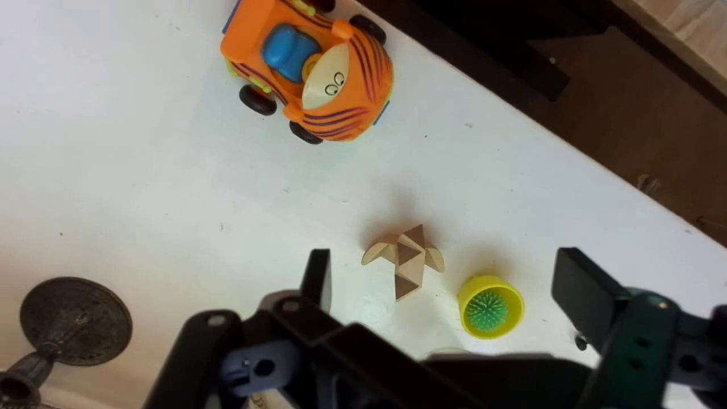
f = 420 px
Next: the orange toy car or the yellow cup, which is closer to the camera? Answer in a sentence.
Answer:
It looks like the orange toy car is nearer.
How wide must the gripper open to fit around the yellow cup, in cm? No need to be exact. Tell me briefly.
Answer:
Roughly 6 centimeters.
